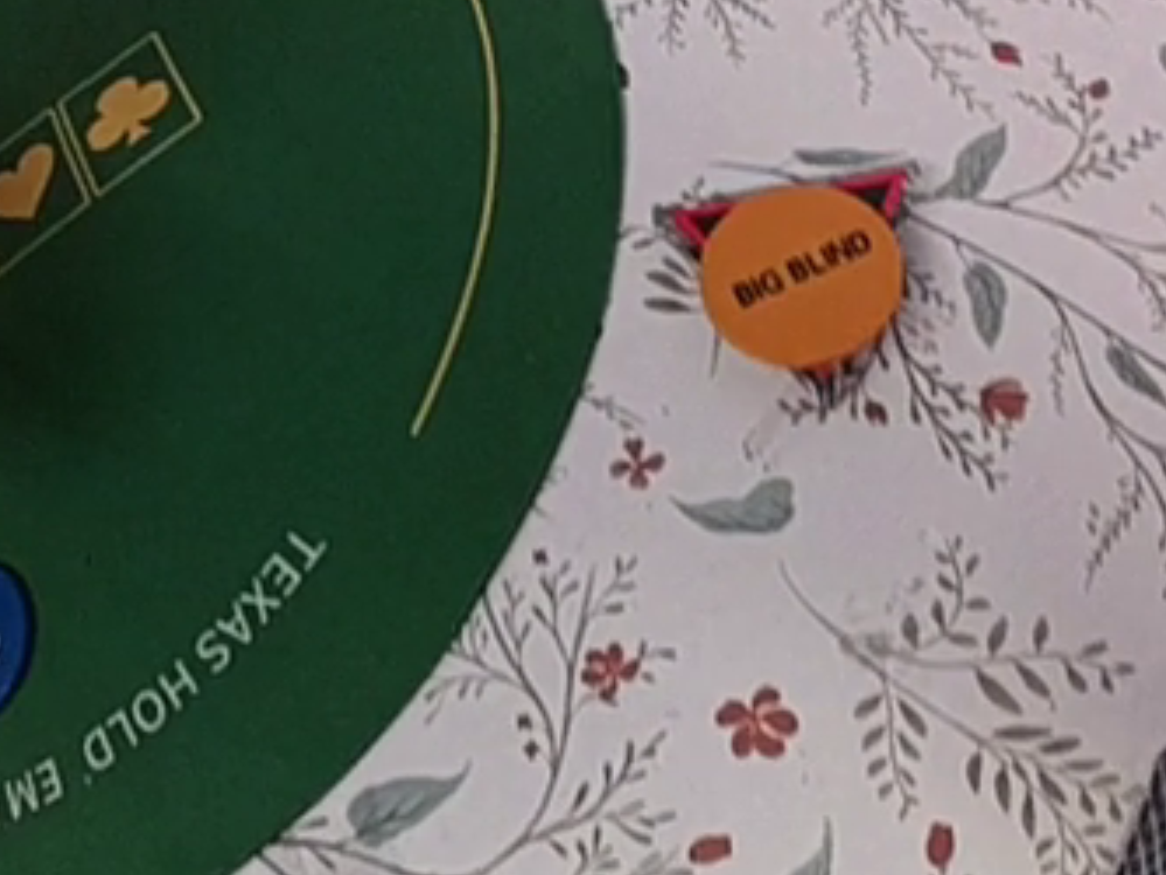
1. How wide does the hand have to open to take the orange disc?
4.7 centimeters
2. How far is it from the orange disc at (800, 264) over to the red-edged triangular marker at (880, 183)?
3.2 centimeters
